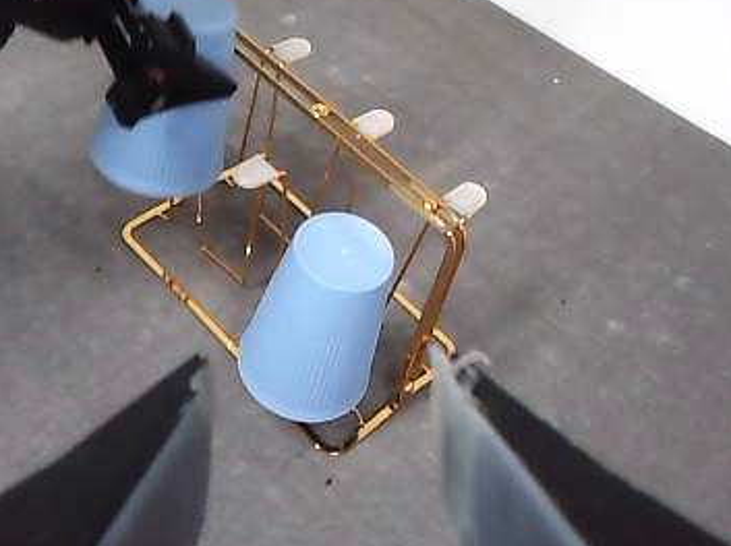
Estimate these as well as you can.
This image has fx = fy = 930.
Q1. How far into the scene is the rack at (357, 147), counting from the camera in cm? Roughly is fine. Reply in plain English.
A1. The rack at (357, 147) is at a depth of 53 cm.

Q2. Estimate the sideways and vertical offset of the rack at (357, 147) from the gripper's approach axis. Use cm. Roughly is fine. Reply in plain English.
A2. To line the gripper up with the rack at (357, 147) in its own frame, it should move 1 cm to the right and 9 cm down.

